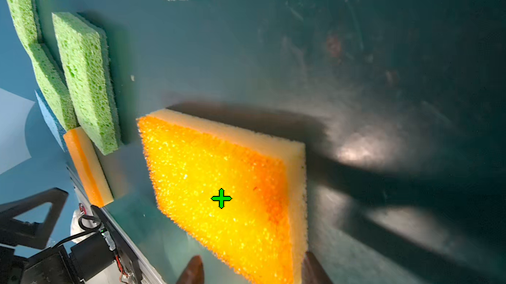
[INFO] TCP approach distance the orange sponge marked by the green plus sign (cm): 3.0
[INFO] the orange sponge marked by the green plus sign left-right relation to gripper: left
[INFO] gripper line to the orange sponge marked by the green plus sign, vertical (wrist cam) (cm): 0.5 up
